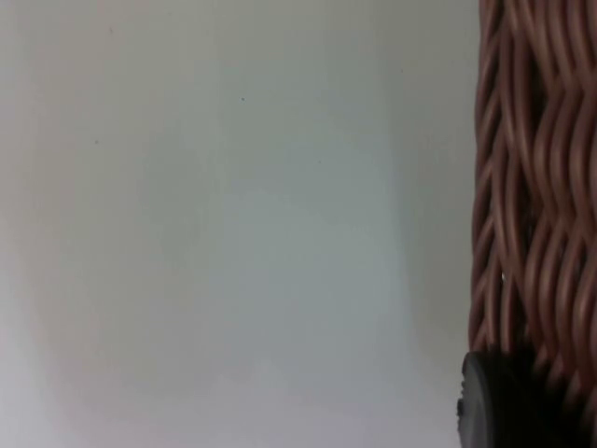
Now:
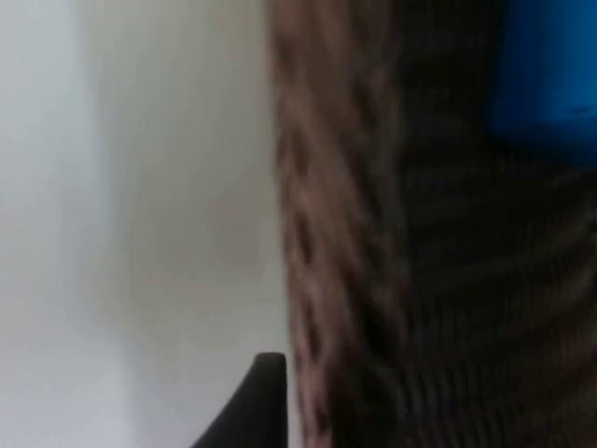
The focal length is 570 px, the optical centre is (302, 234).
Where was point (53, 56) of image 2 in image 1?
out of view
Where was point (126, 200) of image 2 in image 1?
out of view
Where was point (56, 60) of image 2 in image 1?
out of view
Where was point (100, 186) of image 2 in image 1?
out of view
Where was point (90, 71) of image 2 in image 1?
out of view
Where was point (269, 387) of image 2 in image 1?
on the gripper
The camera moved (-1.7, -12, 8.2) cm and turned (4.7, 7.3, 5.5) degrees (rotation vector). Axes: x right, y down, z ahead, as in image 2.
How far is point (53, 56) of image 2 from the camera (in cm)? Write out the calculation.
In image 1: out of view, so can't triangulate
Depth ≈ 13.9 cm
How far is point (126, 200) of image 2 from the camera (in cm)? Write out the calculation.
In image 1: out of view, so can't triangulate
Depth ≈ 15.0 cm
